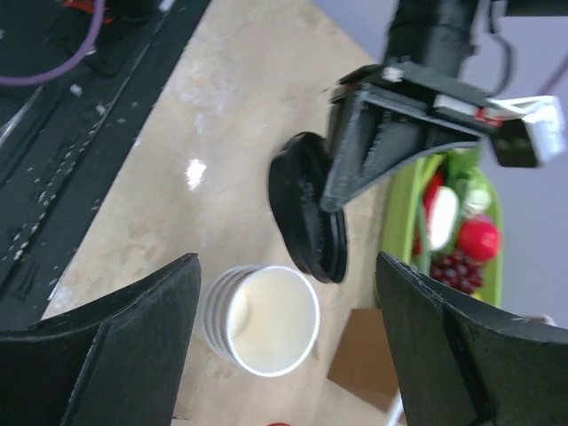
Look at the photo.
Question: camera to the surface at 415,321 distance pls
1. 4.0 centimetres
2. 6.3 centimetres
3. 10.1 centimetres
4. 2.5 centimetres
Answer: 3

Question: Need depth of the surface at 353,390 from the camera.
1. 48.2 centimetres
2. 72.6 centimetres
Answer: 1

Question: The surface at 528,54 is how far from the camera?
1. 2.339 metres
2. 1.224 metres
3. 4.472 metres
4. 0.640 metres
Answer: 4

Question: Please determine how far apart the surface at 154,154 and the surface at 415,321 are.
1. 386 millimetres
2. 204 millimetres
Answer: 1

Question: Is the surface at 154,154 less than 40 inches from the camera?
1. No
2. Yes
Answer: 2

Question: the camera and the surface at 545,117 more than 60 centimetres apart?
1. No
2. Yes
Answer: 1

